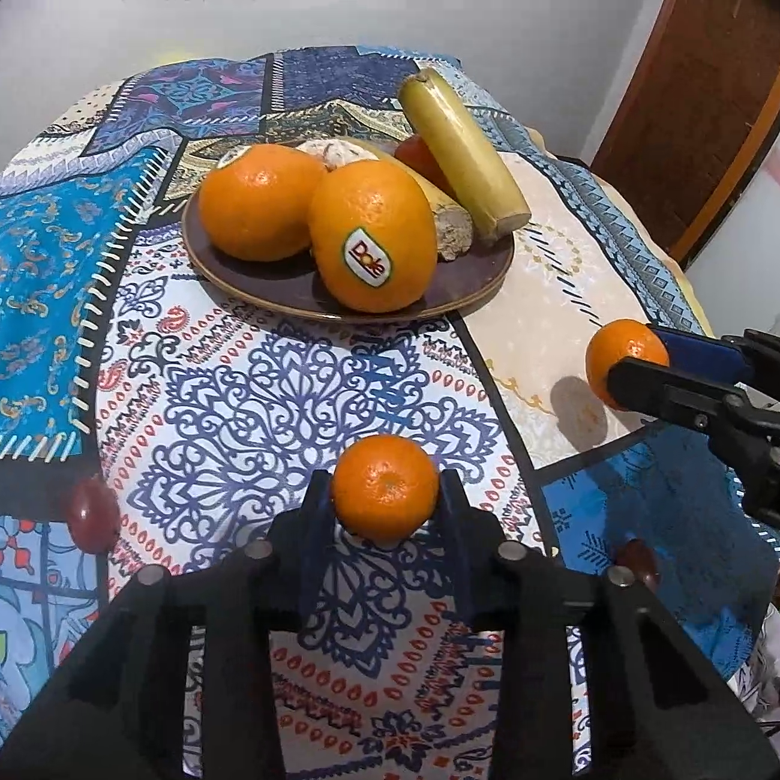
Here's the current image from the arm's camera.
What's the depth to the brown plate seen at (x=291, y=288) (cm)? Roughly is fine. Close to 16 cm.
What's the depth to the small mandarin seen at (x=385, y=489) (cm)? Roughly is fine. Close to 10 cm.
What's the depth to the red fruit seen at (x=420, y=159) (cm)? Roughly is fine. Close to 19 cm.
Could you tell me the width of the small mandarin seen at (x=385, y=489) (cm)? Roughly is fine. The small mandarin seen at (x=385, y=489): about 3 cm.
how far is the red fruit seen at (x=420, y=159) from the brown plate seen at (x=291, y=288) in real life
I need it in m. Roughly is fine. They're about 0.11 m apart.
